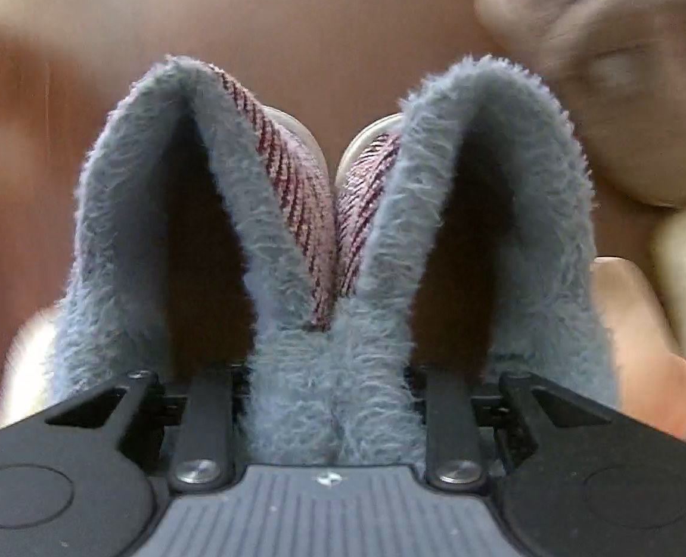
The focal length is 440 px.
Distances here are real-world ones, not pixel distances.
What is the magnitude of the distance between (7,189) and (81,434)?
1.610ft

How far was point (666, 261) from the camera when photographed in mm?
293

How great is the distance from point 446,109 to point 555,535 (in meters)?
0.08

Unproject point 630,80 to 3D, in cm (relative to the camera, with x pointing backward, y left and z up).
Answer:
(-26.2, -22.0, 14.2)

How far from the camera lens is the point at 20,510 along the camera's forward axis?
4.3 centimetres

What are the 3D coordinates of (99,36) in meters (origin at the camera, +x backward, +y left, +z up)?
(-0.398, 0.277, 0.269)

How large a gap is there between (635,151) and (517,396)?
310mm

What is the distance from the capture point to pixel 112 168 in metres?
0.09

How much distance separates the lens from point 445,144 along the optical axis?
8.8 centimetres

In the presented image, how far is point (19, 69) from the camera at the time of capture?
408mm

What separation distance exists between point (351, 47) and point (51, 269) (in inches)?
14.38

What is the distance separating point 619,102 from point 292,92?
0.28 metres

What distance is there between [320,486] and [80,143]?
1.498ft

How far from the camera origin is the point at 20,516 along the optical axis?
4.2 centimetres

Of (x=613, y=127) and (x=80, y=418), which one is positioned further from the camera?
(x=613, y=127)

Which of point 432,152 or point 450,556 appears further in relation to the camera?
point 432,152

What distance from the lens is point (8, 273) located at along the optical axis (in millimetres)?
390

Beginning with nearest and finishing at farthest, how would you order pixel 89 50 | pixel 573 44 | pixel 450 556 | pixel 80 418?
1. pixel 450 556
2. pixel 80 418
3. pixel 573 44
4. pixel 89 50

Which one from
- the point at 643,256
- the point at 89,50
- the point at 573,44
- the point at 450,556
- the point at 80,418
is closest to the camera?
the point at 450,556

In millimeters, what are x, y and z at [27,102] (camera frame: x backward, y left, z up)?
(-403, 375, 200)

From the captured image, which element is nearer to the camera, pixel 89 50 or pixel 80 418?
pixel 80 418

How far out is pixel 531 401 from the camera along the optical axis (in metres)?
0.08

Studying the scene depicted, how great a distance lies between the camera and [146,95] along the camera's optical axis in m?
0.08
